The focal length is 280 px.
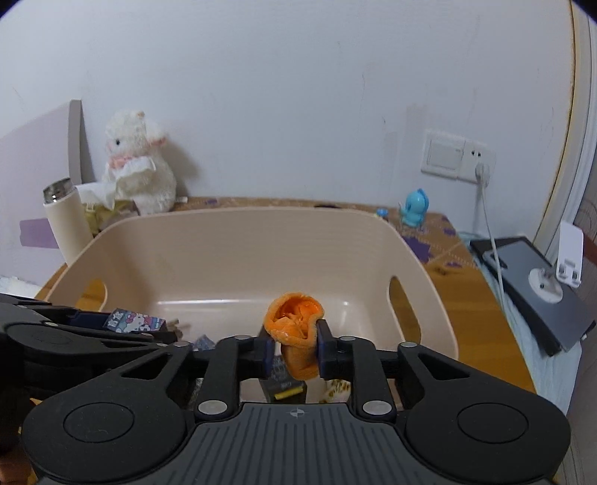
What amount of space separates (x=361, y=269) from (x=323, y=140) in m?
0.32

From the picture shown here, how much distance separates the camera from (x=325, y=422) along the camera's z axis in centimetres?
5.3

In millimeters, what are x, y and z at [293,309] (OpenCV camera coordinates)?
(-3, 25, 147)

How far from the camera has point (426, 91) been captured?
410mm

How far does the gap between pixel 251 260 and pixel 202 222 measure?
6.7cm

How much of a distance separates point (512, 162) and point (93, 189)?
84.6 cm

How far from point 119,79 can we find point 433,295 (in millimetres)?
685

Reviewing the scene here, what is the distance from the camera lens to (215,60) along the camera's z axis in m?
0.41

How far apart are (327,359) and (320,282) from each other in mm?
219

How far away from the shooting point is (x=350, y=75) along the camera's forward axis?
1.359ft

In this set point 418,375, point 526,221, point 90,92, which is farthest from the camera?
point 526,221

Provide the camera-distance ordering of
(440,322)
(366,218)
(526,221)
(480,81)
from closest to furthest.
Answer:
(440,322) < (366,218) < (480,81) < (526,221)

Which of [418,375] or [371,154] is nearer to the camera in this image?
[418,375]

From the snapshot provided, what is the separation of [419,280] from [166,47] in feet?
1.94

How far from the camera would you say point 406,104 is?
433mm

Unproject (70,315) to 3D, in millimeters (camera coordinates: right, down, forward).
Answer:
(-159, 38, 142)

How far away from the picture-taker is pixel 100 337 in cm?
11.4

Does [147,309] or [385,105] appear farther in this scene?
[385,105]

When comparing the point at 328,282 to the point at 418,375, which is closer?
the point at 418,375

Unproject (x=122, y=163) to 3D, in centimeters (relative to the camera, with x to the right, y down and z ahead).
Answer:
(-33.1, -18.4, 42.3)

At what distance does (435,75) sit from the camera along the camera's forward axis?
0.39 meters

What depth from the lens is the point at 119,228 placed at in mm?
251

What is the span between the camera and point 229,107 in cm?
46.5
